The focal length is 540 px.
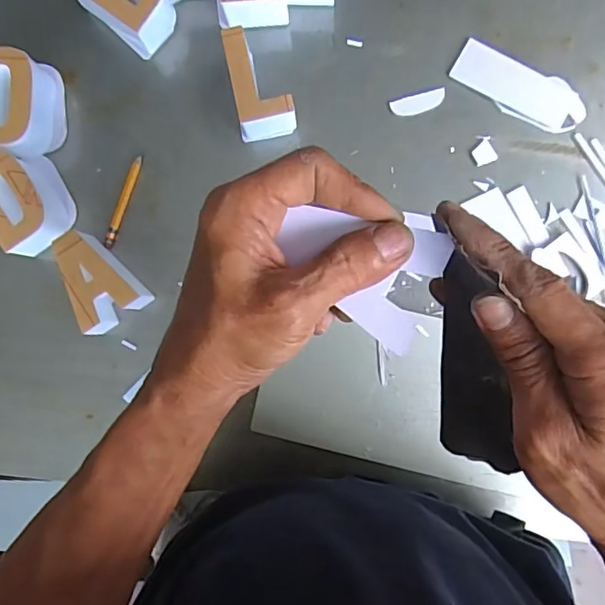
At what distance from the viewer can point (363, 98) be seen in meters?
0.49

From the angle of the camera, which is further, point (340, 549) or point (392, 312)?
point (340, 549)

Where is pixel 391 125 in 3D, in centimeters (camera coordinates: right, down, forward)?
(8.2, -16.2, 48.9)

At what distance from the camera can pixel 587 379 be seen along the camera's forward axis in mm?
202

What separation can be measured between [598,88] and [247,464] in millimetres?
474

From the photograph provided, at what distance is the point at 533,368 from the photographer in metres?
0.22

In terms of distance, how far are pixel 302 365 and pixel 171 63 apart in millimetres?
312

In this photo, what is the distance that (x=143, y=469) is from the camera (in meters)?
0.25

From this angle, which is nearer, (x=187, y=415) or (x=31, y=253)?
(x=187, y=415)

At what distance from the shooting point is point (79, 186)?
1.661ft

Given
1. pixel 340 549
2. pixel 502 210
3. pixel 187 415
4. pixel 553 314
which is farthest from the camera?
pixel 502 210

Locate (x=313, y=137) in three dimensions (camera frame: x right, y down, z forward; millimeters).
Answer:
(10, -152, 495)

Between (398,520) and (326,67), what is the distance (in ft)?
1.28

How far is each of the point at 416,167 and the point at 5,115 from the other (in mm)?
368

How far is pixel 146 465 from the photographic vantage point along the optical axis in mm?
249

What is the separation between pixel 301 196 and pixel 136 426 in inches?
5.07

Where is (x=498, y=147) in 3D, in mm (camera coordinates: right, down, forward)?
(176, -139, 480)

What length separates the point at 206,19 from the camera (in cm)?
51.0

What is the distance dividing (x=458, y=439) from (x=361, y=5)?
40.3 cm

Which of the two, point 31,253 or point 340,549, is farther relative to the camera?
point 31,253

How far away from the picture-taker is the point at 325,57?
495 mm

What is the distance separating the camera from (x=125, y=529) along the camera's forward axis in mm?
254

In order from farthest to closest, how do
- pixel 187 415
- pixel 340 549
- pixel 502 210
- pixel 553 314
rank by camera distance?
pixel 502 210 → pixel 340 549 → pixel 187 415 → pixel 553 314
